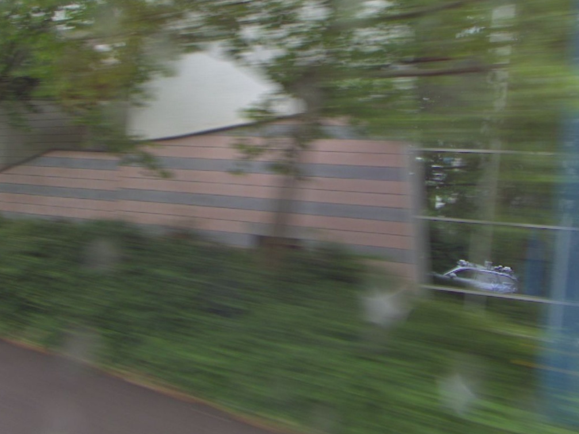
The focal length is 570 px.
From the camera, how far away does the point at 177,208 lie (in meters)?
12.7

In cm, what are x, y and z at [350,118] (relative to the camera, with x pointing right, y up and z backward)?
(55, 84, -517)

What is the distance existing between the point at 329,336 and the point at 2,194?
45.2 ft

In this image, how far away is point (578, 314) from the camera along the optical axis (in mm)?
3863

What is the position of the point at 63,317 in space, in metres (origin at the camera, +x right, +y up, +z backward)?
(-2.33, -1.00, -5.75)

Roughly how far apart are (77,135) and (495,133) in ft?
57.5

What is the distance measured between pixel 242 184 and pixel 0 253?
6060 millimetres

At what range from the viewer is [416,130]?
4.09 meters

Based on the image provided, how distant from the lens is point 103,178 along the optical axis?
14.6 meters

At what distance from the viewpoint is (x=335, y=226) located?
11413 mm

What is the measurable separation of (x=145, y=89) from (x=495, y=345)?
4.44 metres

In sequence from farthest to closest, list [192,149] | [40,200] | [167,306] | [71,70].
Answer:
1. [40,200]
2. [192,149]
3. [167,306]
4. [71,70]

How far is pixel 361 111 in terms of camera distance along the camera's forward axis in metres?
4.42

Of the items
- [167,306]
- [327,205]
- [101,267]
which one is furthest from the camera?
[327,205]

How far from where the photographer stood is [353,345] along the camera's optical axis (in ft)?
14.7

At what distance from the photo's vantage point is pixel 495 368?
5163mm

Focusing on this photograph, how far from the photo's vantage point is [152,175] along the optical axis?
42.6 ft

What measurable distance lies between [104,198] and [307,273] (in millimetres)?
8901

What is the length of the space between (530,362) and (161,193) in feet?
29.5

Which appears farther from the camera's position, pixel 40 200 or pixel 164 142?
pixel 40 200

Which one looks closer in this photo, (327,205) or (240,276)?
(240,276)

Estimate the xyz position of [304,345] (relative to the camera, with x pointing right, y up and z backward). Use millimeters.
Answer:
(132, -1086, -4902)

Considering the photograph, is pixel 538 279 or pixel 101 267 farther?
pixel 538 279
